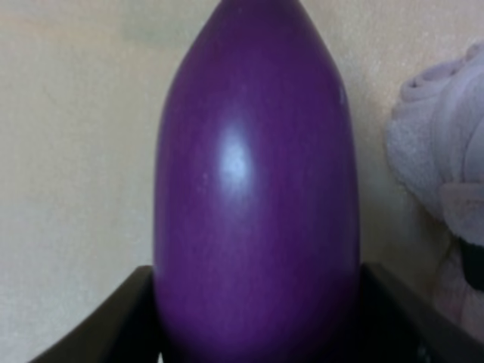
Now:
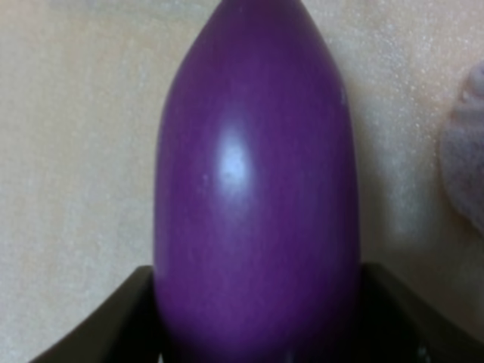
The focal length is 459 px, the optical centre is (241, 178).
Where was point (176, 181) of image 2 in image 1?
moved
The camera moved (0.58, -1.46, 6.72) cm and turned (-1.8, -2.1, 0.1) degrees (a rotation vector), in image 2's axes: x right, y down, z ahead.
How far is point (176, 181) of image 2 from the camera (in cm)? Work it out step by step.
Match in image 1: it moved, so can't triangulate
Estimated depth: about 9.2 cm
